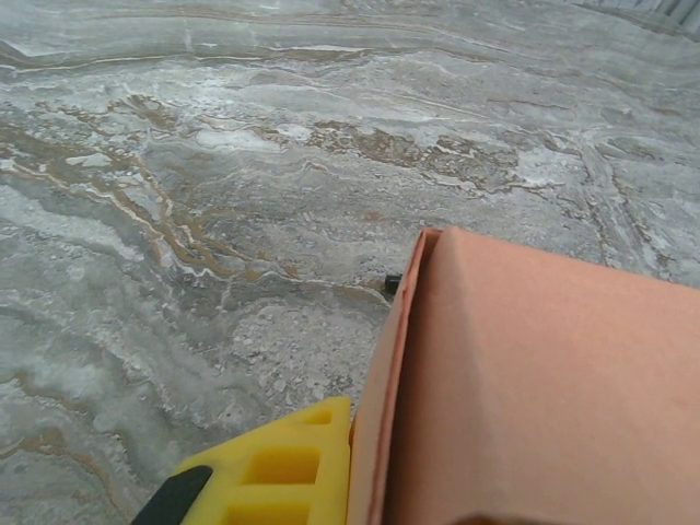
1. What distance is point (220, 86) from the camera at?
About 23.0 cm from the camera.
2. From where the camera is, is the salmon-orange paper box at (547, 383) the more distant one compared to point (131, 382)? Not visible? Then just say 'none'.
no
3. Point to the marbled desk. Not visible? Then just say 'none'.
(219, 218)
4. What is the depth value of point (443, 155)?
23.5 cm from the camera.
